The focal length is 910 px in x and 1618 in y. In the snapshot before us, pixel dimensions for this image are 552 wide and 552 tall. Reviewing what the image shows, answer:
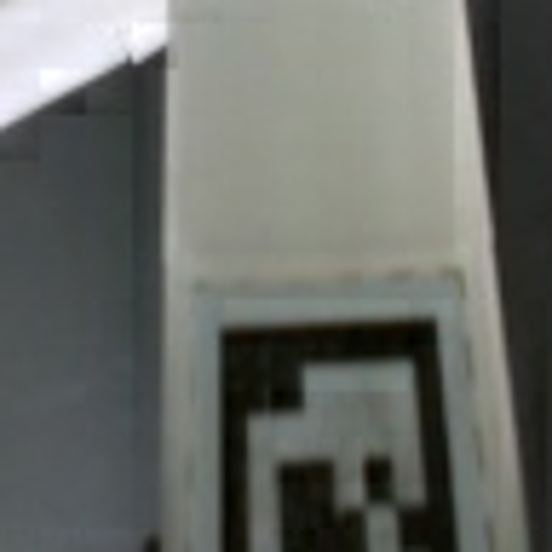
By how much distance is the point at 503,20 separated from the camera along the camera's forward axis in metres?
0.248

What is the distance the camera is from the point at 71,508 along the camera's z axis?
1.208ft

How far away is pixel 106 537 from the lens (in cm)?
38.3

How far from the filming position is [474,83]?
0.260 metres

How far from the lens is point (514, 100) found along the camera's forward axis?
0.869ft

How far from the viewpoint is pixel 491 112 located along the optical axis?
26.7 cm

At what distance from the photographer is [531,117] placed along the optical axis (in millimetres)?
269

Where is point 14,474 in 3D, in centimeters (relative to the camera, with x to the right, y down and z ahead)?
(-10.0, 4.2, 35.1)

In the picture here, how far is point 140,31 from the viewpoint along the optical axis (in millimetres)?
194

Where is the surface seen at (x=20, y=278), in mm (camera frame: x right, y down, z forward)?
(-81, 0, 290)

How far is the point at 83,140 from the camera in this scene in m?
0.260
